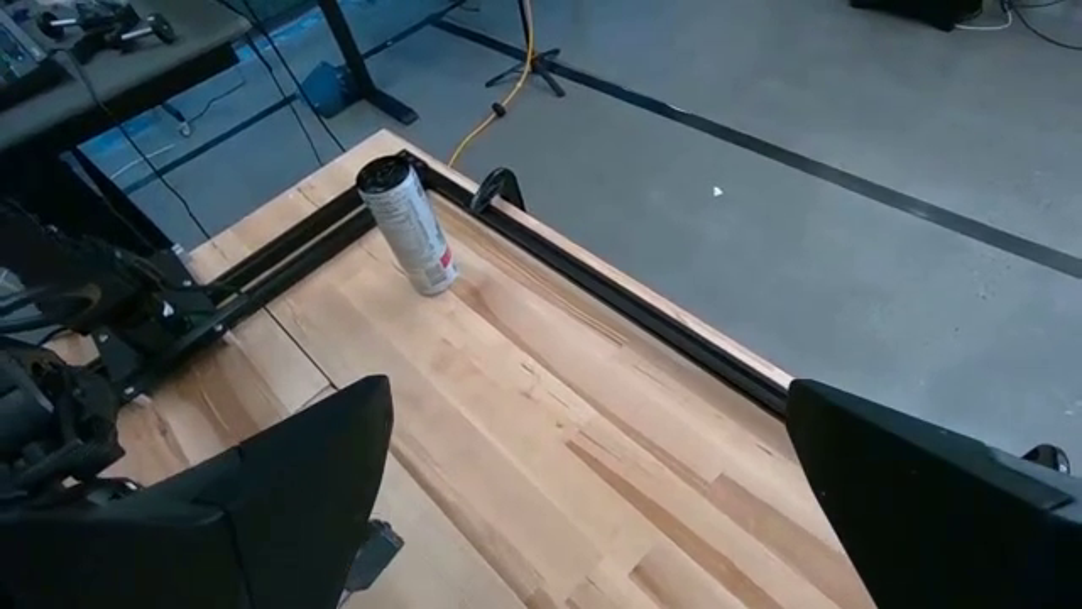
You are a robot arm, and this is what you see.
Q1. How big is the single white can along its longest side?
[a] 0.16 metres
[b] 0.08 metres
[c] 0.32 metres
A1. a

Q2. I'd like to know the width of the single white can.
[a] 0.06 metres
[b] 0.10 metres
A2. a

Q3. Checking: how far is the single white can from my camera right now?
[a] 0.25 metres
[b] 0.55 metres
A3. b

